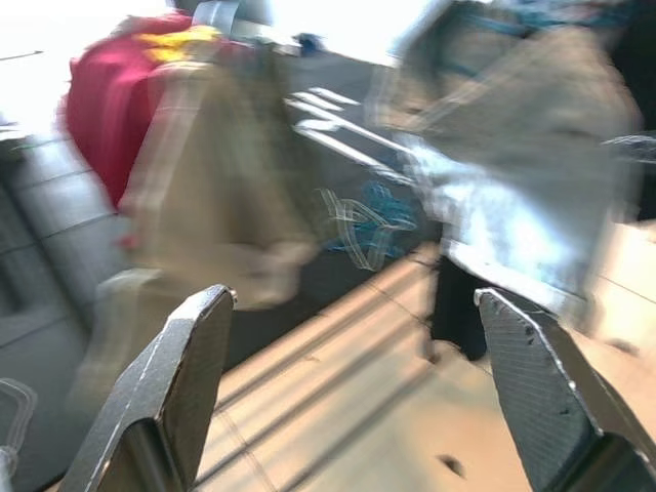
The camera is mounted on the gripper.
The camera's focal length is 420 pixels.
<question>Camera distance of the spot at x=436, y=476?</question>
<answer>About 82.3 cm.</answer>
<question>Report the point-to-point distance between the spot at x=421, y=409 and the spot at x=436, y=476.</question>
<answer>About 13.5 cm.</answer>
<question>Tell me the distance from the viewpoint to the spot at x=216, y=296.</question>
<answer>About 9.4 cm.</answer>
<question>Measure the straight-line distance from the spot at x=507, y=346 to the spot at x=216, y=296.</question>
<answer>About 6.7 cm.</answer>
<question>When you look at this photo, can you tell me which of the two, the spot at x=77, y=76 or the spot at x=507, y=346, is positioned farther away from the camera that took it?</question>
<answer>The spot at x=77, y=76.</answer>
<question>Is the spot at x=421, y=409 in front of the spot at x=506, y=218, as seen from the camera?</question>
<answer>Nope.</answer>
<question>So is the spot at x=527, y=356 further from the camera than 10 cm, would you say?</question>
<answer>Nope.</answer>
